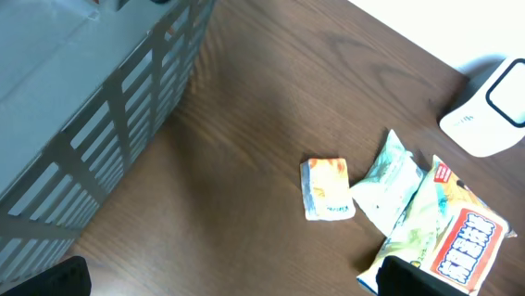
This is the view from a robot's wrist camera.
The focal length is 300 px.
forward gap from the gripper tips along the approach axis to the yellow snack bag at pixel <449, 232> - 8.4 inches
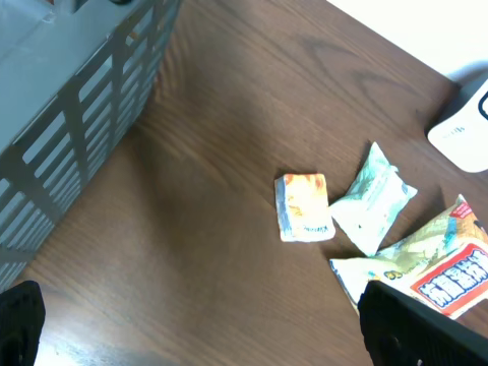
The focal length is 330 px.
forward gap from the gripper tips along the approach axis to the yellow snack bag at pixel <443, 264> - 7.7 inches
